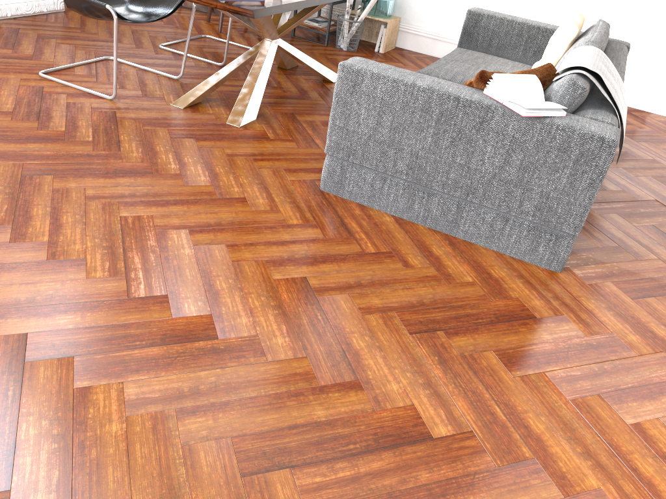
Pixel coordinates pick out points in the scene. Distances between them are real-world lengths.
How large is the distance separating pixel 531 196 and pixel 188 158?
173 centimetres

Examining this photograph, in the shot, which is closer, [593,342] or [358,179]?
[593,342]

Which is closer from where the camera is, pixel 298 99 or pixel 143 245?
pixel 143 245

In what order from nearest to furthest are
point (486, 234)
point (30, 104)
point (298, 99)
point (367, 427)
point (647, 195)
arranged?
point (367, 427) → point (486, 234) → point (30, 104) → point (647, 195) → point (298, 99)

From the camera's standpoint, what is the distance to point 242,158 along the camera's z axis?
10.3 feet

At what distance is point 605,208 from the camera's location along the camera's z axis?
3.29m

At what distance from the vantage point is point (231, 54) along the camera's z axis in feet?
15.8

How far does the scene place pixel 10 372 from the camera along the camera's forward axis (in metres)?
1.67

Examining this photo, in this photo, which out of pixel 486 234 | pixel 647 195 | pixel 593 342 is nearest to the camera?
pixel 593 342

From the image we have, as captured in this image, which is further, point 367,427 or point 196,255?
point 196,255

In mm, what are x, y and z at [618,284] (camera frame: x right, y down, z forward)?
(1288, 103, 2598)

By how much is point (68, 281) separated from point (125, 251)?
0.27 m

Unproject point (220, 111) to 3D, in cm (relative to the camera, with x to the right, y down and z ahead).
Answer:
(-71, -96, 367)

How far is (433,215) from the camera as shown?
2745 mm

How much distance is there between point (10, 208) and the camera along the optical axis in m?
2.39

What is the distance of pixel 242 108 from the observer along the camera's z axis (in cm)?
359

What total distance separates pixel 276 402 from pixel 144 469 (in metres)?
0.42

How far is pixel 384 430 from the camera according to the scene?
5.57 ft

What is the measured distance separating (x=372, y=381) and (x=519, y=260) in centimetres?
114

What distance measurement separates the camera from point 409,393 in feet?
6.04

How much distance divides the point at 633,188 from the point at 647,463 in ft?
7.74

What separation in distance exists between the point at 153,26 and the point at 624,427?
498 centimetres

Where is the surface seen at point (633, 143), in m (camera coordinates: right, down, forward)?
(2.28, -0.90, 4.38)
